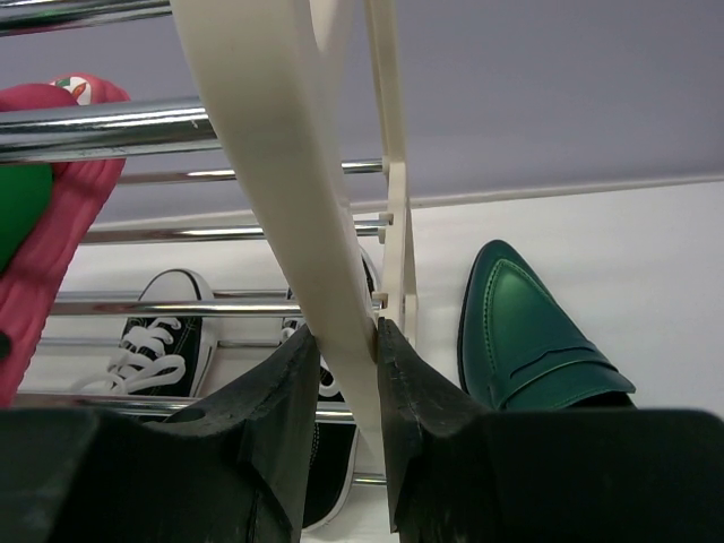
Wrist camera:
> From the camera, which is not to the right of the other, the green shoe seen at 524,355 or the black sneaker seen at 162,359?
the black sneaker
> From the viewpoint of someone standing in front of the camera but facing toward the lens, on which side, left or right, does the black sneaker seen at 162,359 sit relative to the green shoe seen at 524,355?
right
